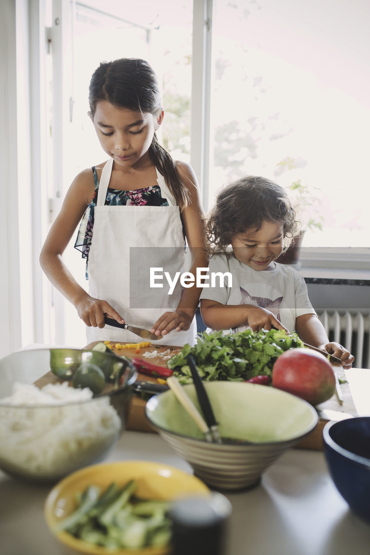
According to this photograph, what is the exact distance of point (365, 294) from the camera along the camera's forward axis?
2406 mm

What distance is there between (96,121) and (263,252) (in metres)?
0.69

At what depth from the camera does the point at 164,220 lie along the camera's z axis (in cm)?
155

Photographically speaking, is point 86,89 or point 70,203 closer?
point 70,203

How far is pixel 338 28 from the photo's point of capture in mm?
2324

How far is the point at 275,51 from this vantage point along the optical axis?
7.86ft

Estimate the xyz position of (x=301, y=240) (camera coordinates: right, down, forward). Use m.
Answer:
(0.59, -0.18, 2.26)

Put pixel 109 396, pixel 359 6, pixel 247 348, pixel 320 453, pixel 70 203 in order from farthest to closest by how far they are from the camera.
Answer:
pixel 359 6 → pixel 70 203 → pixel 247 348 → pixel 320 453 → pixel 109 396

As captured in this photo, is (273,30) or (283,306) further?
(273,30)

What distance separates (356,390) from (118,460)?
1.89 feet

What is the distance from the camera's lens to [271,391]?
0.67 m

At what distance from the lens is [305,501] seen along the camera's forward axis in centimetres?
57

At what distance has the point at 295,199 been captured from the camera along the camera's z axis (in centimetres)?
238

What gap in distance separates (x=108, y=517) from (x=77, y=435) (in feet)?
0.46

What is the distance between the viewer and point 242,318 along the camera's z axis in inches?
56.6

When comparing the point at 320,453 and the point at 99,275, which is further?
the point at 99,275

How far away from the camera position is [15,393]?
2.02 feet

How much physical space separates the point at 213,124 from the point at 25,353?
2.08 meters

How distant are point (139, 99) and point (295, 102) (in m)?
1.35

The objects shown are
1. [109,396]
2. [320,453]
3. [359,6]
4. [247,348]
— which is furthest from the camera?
[359,6]

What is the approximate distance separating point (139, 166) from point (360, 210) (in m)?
1.45

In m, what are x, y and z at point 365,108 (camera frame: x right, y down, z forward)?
(0.95, -0.89, 2.36)

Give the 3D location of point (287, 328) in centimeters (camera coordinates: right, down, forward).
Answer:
(35, 18, 156)
